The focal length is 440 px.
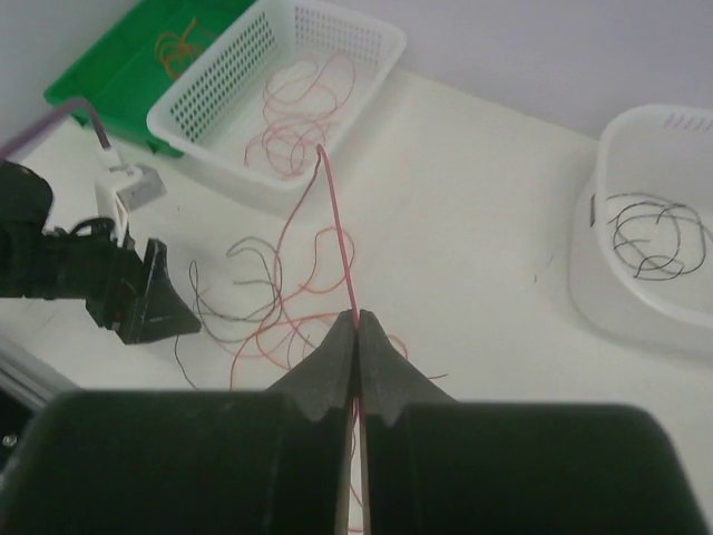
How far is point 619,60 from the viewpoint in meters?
0.591

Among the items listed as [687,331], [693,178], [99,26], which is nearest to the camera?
[687,331]

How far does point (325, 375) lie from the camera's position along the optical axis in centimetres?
9.0

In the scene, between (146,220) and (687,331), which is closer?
(687,331)

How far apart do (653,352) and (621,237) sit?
0.169 metres

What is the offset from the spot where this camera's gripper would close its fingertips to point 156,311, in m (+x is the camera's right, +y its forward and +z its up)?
(-0.196, 0.275, -0.020)

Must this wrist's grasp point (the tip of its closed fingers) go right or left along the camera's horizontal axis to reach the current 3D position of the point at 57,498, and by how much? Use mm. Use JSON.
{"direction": "left", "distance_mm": 19}

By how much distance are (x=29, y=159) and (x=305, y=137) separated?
458 millimetres

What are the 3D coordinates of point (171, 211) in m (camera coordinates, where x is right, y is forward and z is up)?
(-0.284, 0.658, 0.094)

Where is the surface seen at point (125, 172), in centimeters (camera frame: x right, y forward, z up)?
(-21.4, 39.7, 9.3)

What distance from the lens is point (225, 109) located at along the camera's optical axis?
2.332 ft

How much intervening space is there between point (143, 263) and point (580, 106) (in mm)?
662

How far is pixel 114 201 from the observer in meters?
0.384

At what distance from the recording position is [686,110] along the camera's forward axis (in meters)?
0.536

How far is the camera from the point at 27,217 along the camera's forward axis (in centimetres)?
31.3

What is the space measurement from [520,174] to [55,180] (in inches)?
29.16

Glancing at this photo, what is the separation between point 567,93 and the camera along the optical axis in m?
0.667

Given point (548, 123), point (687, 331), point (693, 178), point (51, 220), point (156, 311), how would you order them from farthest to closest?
1. point (548, 123)
2. point (51, 220)
3. point (693, 178)
4. point (687, 331)
5. point (156, 311)

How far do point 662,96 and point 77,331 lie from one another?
86.6 centimetres

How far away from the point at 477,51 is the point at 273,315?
1.702 feet

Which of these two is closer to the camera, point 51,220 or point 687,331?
point 687,331

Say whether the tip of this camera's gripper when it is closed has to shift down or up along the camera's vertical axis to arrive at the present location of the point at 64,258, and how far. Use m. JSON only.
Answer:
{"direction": "up", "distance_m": 0.030}

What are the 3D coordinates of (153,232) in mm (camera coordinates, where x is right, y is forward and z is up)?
(-304, 642, 60)

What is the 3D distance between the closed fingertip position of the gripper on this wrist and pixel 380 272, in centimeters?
45.9

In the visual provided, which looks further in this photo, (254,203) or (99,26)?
(99,26)

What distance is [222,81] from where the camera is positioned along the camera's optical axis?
2.258 ft

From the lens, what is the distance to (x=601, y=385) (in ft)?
1.752
